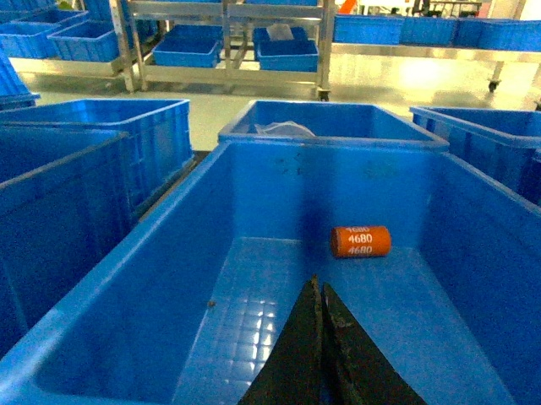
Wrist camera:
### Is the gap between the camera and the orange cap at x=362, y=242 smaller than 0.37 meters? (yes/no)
No.

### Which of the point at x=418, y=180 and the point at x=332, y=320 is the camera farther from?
point at x=418, y=180

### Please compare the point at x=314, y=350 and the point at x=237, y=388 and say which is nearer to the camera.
point at x=314, y=350

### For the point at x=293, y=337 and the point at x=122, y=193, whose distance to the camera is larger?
point at x=122, y=193

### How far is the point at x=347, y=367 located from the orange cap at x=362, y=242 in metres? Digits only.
0.431

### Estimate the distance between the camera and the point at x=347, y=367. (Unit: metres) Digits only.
0.066

